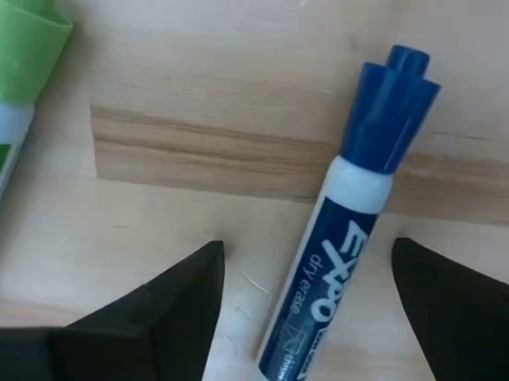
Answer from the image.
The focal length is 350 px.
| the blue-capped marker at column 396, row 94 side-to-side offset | Right 0.014 m. |
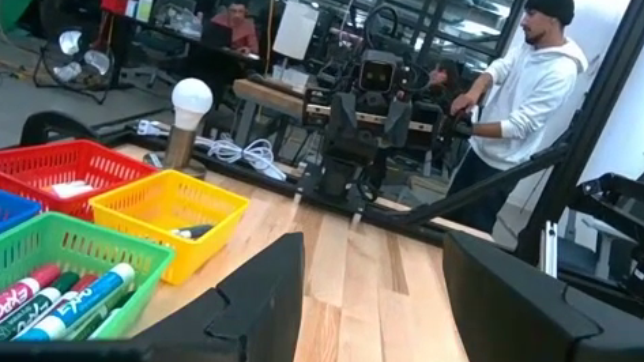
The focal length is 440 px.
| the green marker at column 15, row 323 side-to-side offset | Left 0.229 m. |
